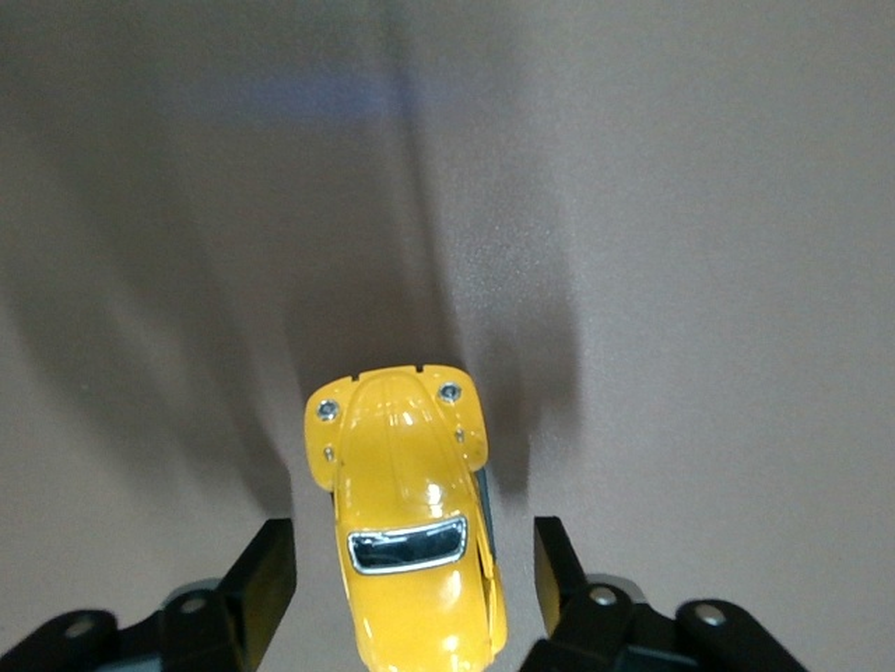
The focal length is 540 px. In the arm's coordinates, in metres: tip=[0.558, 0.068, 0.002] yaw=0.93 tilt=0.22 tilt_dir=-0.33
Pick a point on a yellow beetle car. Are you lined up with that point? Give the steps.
Yellow beetle car: pixel (409, 538)
Where the gripper would land: (415, 535)
Error right in the image ≈ -0.002 m
Error up in the image ≈ 0.016 m
Image right, in the arm's axes = (cos(yaw), sin(yaw)) = (cos(0.93), sin(0.93)) = (0.598, 0.802)
Image up, in the arm's axes = (-sin(yaw), cos(yaw)) = (-0.802, 0.598)
Move = error right · image right + error up · image up = -0.002 · (0.598, 0.802) + 0.016 · (-0.802, 0.598) = (-0.014, 0.008) m
Goal = tip + move = (0.558, 0.068) + (-0.014, 0.008) = (0.544, 0.076) m
Distance to move = √((-0.014)² + 0.008²) = 0.016 m
Lined up (within 0.02 m)? 0.016 < 0.02, so yes
